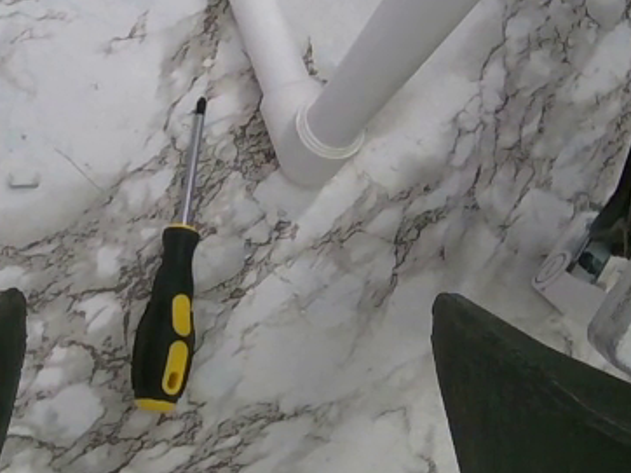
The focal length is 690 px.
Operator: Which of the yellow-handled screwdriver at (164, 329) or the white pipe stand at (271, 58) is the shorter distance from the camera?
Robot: The yellow-handled screwdriver.
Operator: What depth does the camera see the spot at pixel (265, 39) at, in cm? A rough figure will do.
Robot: 35 cm.
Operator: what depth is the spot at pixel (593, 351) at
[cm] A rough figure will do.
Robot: 38 cm.
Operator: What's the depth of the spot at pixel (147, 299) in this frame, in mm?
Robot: 317 mm.
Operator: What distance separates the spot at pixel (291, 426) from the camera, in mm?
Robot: 321 mm.
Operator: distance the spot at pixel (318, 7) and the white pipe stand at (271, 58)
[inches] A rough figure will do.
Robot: 3 in.
